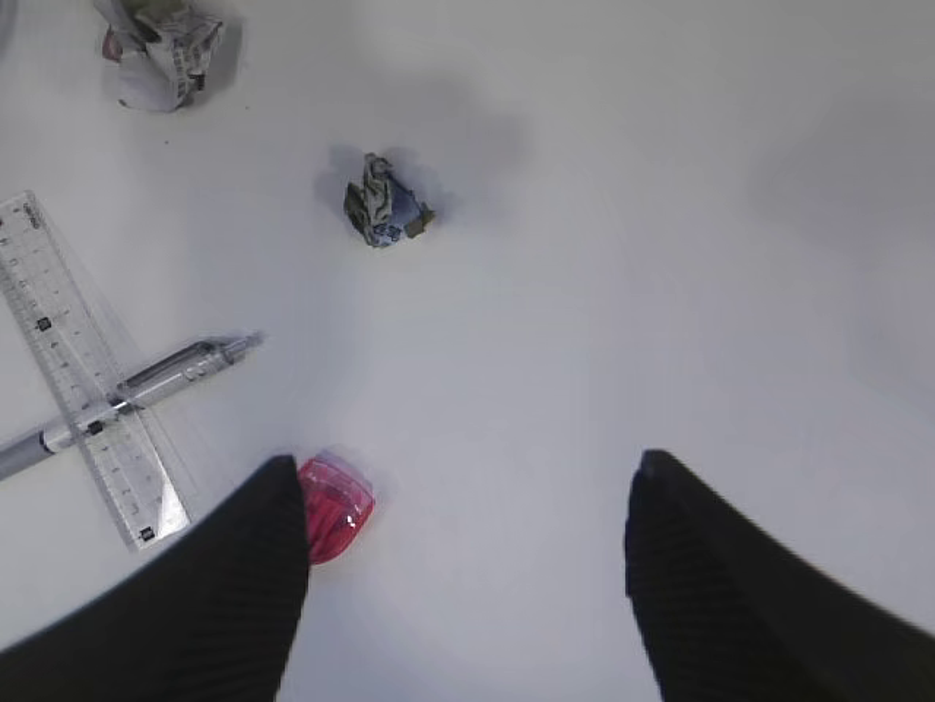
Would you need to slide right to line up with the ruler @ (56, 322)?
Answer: no
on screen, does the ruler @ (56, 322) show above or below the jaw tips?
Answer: above
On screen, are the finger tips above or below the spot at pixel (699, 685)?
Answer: above
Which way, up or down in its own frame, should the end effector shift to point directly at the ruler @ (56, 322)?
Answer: down
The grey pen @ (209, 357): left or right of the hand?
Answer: left
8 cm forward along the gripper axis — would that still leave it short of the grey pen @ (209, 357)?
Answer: yes
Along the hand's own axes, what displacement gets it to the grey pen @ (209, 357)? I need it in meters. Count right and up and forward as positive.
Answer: -0.107, -0.070, 0.182
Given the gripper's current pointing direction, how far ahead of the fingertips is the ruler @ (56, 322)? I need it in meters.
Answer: 0.190
